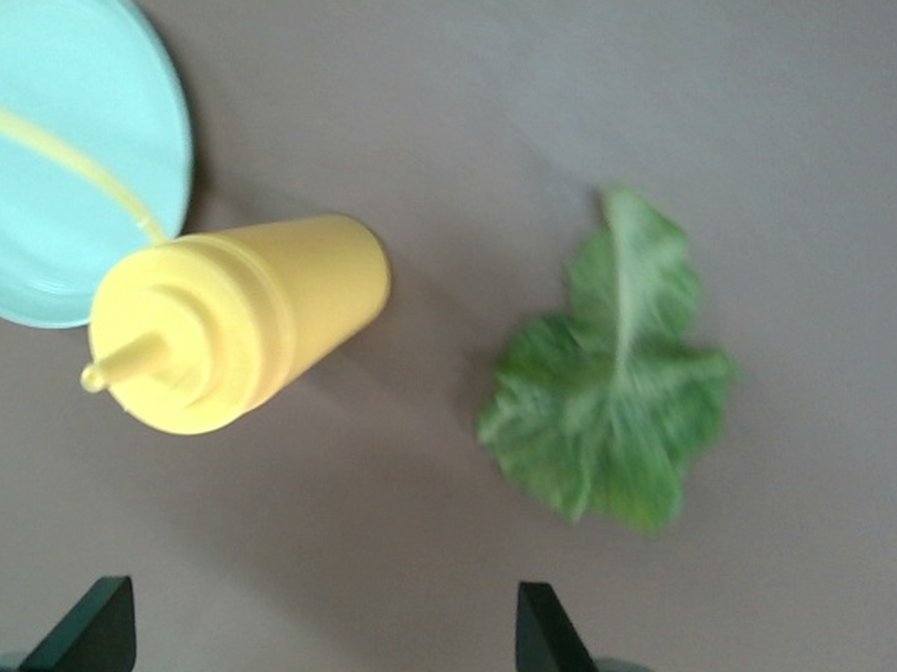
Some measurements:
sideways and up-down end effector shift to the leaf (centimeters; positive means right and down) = (13, -2)
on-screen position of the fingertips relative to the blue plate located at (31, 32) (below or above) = below
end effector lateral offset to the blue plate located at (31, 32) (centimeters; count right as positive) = -18
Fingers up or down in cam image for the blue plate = up
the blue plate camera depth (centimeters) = 35
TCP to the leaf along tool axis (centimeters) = 16
